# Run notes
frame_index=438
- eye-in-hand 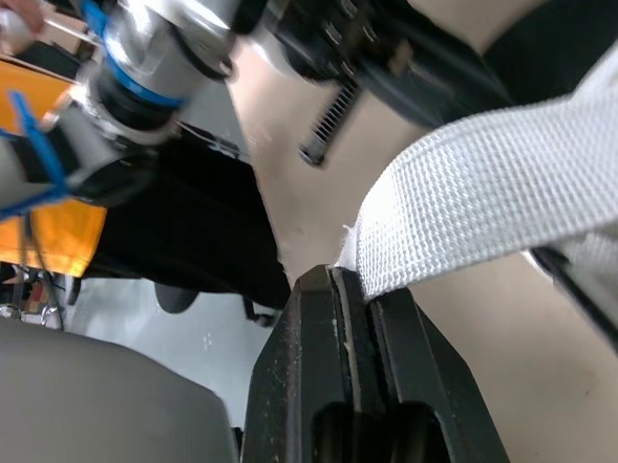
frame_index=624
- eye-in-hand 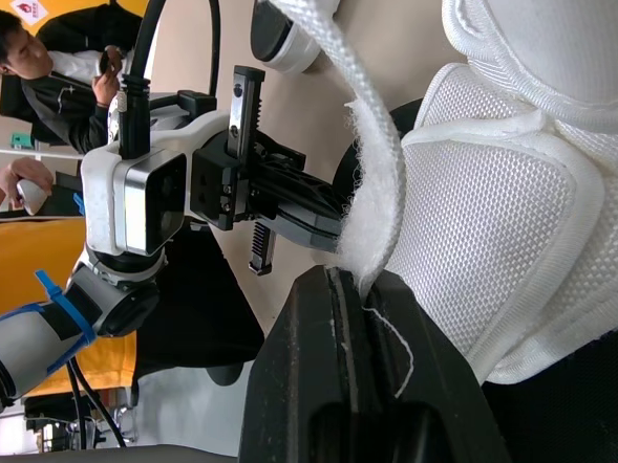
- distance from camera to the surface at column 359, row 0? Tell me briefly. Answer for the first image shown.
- 132 mm from the camera.
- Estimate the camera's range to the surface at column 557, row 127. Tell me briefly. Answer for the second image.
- 112 mm, roughly.
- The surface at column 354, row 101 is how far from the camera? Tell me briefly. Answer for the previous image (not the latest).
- Estimated at 168 mm.
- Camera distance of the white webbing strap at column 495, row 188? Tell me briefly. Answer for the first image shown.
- 67 mm from the camera.
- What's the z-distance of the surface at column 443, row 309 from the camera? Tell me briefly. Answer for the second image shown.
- 126 mm from the camera.
